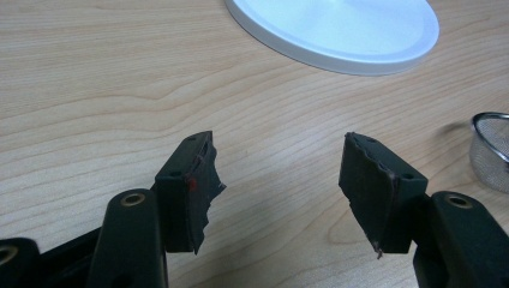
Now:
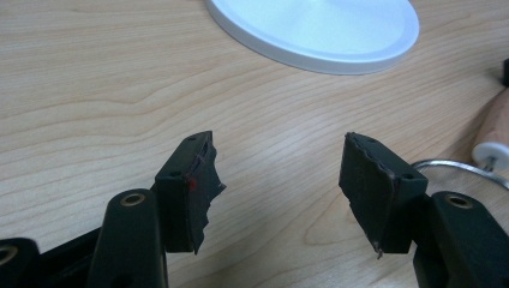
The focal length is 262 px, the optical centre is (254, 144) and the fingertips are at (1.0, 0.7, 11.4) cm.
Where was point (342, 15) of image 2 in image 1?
[361, 15]
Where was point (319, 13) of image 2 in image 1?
[339, 13]
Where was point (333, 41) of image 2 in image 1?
[352, 41]
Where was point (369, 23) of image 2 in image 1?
[388, 24]
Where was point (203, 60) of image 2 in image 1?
[224, 58]
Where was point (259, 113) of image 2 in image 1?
[281, 111]
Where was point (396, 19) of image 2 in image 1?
[416, 20]
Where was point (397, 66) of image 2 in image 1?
[417, 67]
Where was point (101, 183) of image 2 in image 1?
[126, 177]
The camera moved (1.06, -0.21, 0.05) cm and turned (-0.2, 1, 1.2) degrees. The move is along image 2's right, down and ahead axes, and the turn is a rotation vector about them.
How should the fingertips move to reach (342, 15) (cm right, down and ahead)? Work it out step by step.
In image 1: (361, 15)
Lens distortion: small
With the camera's turn undone = (361, 15) rotated by (0.2, -1, -1.2) degrees = (353, 13)
Shift in x = 353 - 342 = 11 px
Pixels from centre = 353 - 254 = 99 px
Depth = (focal length * move right - pixels from centre * move ahead) / shift = (262 * 1.06 - 99 * 0.05) / 11 = (277.72 - 4.95) / 11 = 272.77 / 11 = 24.8 cm
Right of the camera ~ 8.4 cm
Down from the camera ~ -12.4 cm
Offset = (right, down, depth) - fingertips = (8.4, -12.4, 24.8) - (1.0, 0.7, 11.4) = (7.4, -13.1, 13.4) cm
Between the fingers? no
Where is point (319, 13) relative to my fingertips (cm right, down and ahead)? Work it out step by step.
In image 1: (339, 13)
Lens distortion: small
With the camera's turn undone = (339, 13) rotated by (0.2, -1, -1.2) degrees = (331, 11)
Shift in x = 331 - 319 = 12 px
Pixels from centre = 331 - 254 = 77 px
Depth = (focal length * move right - pixels from centre * move ahead) / shift = (262 * 1.06 - 77 * 0.05) / 12 = (277.72 - 3.85) / 12 = 273.87 / 12 = 22.8 cm
Right of the camera = (x - centre x) * depth / focal length = (319 - 254) * 22.8 / 262 = 5.7 cm
Down from the camera = (y - centre y) * depth / focal length = (13 - 144) * 22.8 / 262 = -11.4 cm
Offset = (right, down, depth) - fingertips = (5.7, -11.4, 22.8) - (1.0, 0.7, 11.4) = (4.7, -12.1, 11.4) cm
Between the fingers? no
